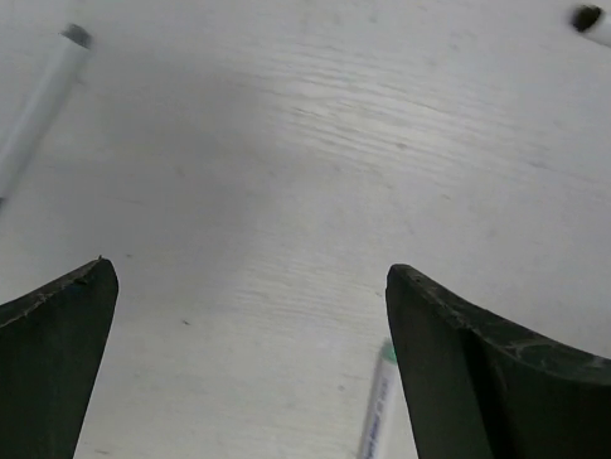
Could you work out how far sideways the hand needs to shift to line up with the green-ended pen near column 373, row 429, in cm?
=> 6.7 centimeters to the right
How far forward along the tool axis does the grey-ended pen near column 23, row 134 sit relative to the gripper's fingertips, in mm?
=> 103 millimeters
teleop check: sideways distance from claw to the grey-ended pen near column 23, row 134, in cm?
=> 11.5 centimeters to the left
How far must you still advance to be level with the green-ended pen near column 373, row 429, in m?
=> 0.005 meters
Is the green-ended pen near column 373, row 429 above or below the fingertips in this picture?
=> below
